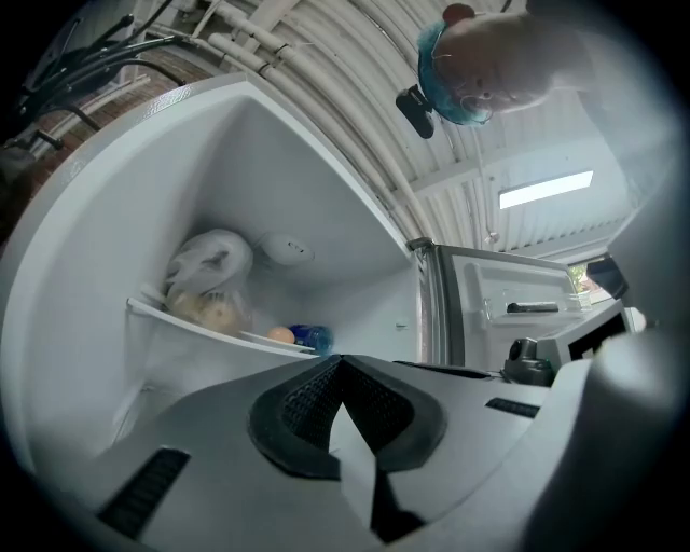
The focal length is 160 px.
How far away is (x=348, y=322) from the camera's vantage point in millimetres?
409

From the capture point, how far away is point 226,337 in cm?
17.5

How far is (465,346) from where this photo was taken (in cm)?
22.5

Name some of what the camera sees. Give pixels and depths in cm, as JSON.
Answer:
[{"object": "white plastic bag", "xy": [211, 278], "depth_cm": 26.0}, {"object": "egg", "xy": [280, 336], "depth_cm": 28.7}]

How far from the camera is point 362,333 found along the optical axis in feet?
1.215

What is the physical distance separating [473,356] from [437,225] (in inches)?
82.72

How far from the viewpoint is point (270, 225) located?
0.284 meters

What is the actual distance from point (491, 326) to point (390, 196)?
1403mm

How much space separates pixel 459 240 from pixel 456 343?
8.248 feet

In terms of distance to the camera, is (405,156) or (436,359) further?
(405,156)

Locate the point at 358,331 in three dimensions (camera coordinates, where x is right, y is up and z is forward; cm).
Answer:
(3.9, -13.9, 38.1)

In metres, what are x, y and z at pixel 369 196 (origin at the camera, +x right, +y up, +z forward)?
(0.042, 0.121, 0.238)

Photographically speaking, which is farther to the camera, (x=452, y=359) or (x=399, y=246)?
(x=399, y=246)

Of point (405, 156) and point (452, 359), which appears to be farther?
point (405, 156)

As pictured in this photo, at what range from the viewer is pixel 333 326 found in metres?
0.438

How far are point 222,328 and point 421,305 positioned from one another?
0.433 metres

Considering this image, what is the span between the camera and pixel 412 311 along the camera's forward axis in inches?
12.50

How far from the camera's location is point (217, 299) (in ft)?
0.985
